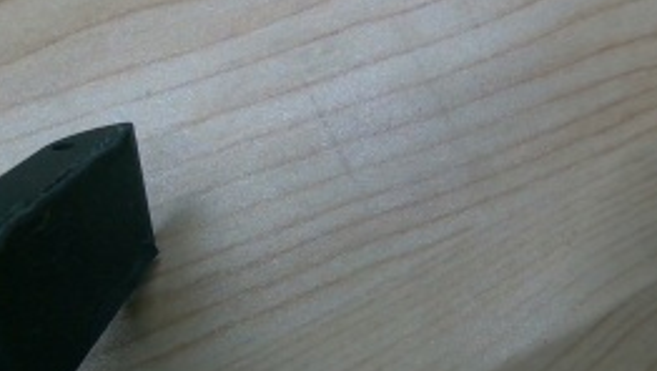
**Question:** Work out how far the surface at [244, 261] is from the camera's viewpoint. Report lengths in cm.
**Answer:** 9.7 centimetres

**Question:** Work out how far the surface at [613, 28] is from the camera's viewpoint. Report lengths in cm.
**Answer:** 10.7 centimetres

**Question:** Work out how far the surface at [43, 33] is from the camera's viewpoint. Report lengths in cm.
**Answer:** 11.6 centimetres

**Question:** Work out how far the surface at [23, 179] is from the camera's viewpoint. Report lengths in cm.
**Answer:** 7.0 centimetres

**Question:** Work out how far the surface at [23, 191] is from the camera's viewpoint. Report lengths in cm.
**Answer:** 6.7 centimetres

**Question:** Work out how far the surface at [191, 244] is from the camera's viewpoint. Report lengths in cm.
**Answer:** 9.9 centimetres

